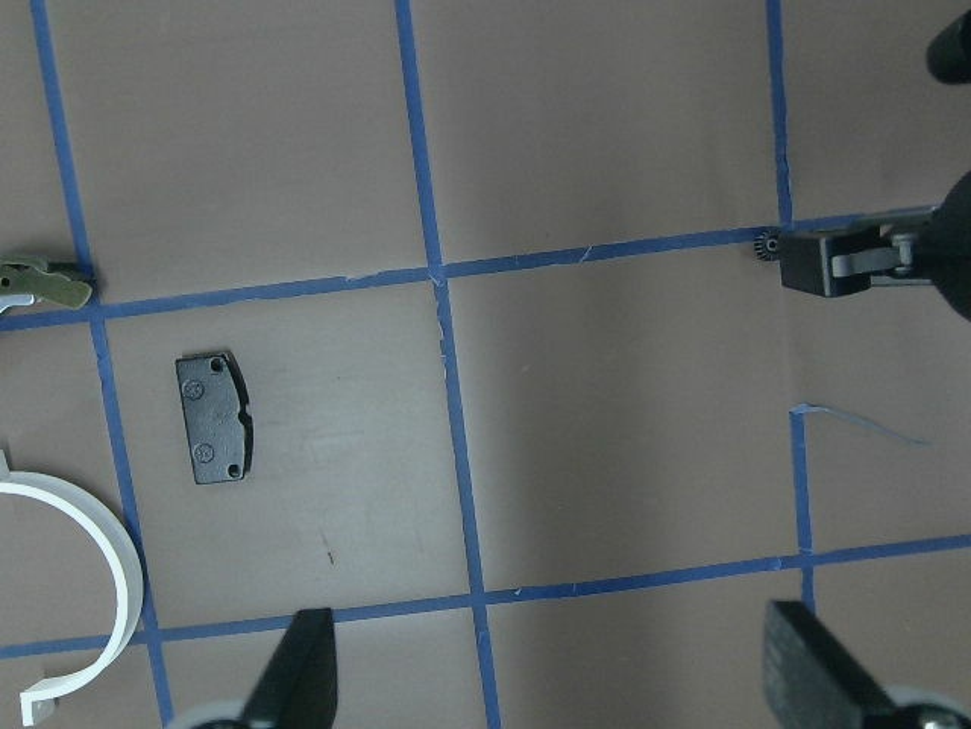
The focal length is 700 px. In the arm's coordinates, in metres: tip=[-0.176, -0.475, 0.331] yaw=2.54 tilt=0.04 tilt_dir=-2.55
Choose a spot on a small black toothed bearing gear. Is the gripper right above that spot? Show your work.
Small black toothed bearing gear: at (766, 243)
Where the gripper would land: (504, 411)
Gap right in the picture ≈ 0.180 m
Gap up in the picture ≈ 0.112 m
Picture right, in the arm's axes = (cos(yaw), sin(yaw)) = (cos(2.54), sin(2.54)) = (-0.824, 0.566)
Picture up, in the arm's axes = (-sin(yaw), cos(yaw)) = (-0.566, -0.824)
Move = gap right × picture right + gap up × picture up = 0.180 × (-0.824, 0.566) + 0.112 × (-0.566, -0.824) = (-0.212, 0.010) m
New position = tip + move = (-0.176, -0.475) + (-0.212, 0.010) = (-0.388, -0.465) m
Distance to move = √((-0.212)² + 0.010²) = 0.212 m
Lined up (within 0.02 m)? 0.212 ≥ 0.02, so no
